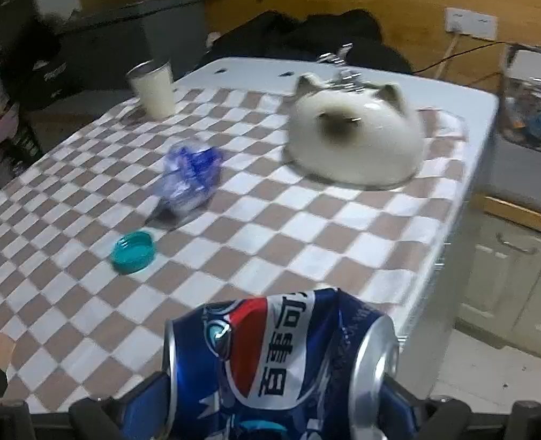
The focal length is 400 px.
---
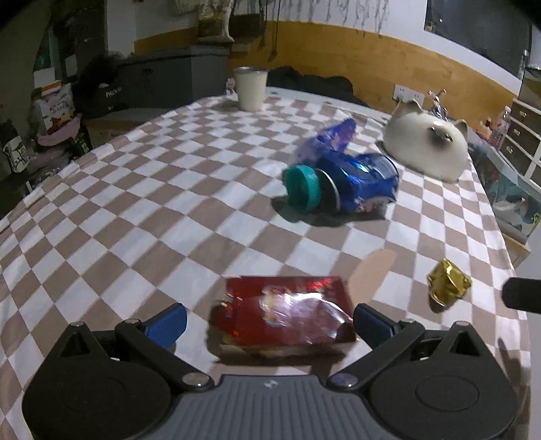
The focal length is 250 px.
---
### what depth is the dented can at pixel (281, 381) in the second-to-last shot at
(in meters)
0.111 meters.

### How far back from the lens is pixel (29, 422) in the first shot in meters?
0.066 meters.

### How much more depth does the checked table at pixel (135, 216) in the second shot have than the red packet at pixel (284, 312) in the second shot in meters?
0.099 meters.

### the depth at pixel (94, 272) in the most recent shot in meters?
0.194 meters.

